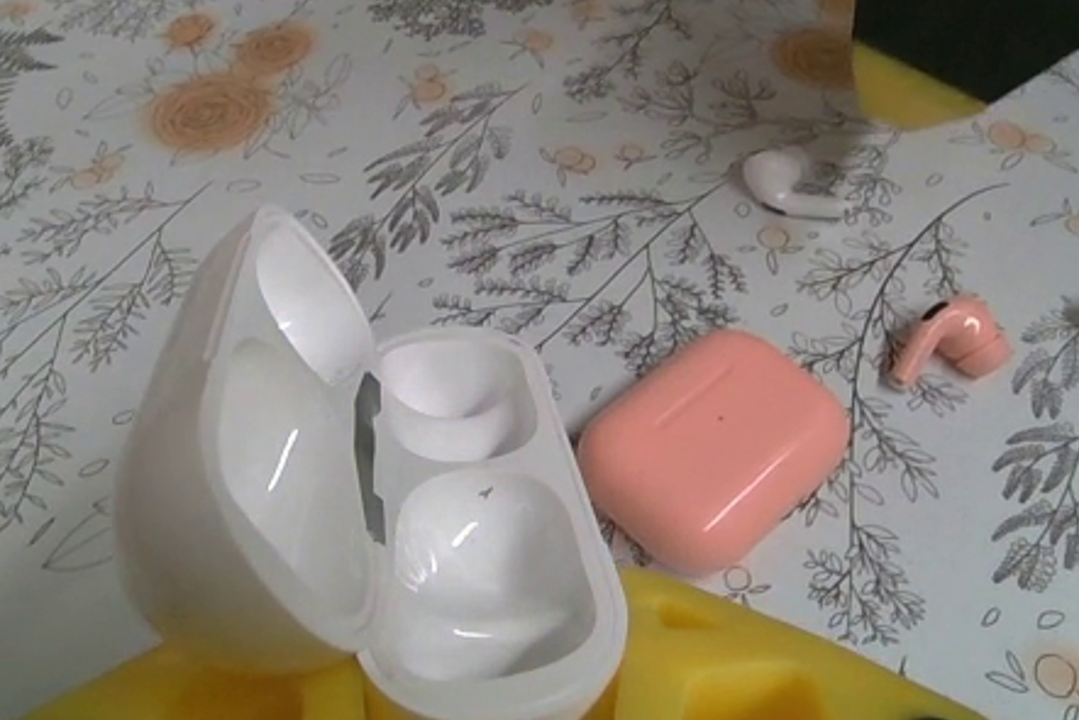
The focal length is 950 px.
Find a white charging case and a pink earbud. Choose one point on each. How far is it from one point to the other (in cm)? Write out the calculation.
White charging case: pixel (416, 540), depth ≈ 7.9 cm
Pink earbud: pixel (953, 340), depth ≈ 24.0 cm
Difference in the image plane ≈ 12.7 cm
Depth difference = 24.0 - 7.9 = 16.1 cm
Straight-line distance = √(difference in the image plane² + depth difference²) = √(12.7² + 16.1²) = 20.5 cm
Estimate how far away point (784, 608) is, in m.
0.20
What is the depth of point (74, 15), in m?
0.38
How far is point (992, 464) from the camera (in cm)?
22.5
